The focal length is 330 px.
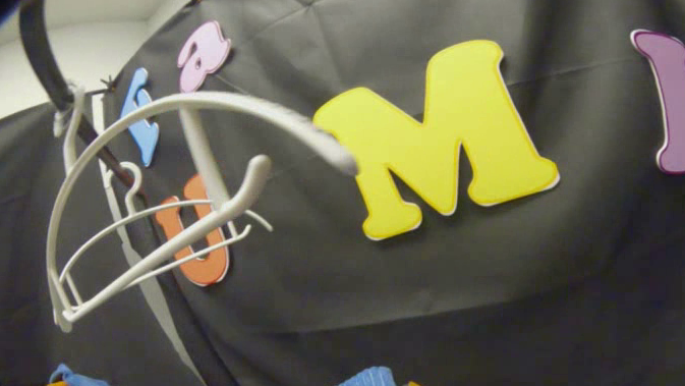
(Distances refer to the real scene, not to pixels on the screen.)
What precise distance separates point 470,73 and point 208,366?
116.1 cm

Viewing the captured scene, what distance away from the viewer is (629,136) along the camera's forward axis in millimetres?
358

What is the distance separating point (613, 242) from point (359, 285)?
47.6 cm

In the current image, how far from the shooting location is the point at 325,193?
61.9 cm

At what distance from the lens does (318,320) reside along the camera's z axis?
65.6 centimetres

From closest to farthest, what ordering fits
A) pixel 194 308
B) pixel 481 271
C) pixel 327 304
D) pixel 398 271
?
pixel 481 271
pixel 398 271
pixel 327 304
pixel 194 308

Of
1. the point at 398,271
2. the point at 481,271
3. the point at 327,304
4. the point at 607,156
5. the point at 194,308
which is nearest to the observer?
the point at 607,156

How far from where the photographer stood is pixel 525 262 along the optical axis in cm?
45.6

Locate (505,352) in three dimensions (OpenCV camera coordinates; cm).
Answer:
(30.5, 33.3, 48.3)

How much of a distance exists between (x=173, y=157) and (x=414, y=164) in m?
0.687

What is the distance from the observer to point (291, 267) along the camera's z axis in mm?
672

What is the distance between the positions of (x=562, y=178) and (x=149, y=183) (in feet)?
3.517

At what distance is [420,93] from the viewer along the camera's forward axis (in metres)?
0.518

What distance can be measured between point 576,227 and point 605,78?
29.2 centimetres

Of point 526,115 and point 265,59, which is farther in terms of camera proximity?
point 265,59

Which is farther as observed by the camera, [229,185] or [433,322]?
[229,185]

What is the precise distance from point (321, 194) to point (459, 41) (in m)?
0.409

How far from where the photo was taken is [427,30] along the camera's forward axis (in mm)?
511

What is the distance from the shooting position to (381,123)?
547 mm

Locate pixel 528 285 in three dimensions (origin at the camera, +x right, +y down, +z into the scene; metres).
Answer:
(0.311, 0.166, 0.457)

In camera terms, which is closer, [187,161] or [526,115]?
[526,115]

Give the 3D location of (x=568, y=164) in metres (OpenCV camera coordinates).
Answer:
(0.339, -0.069, 0.413)

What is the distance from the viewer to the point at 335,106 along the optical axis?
0.589m
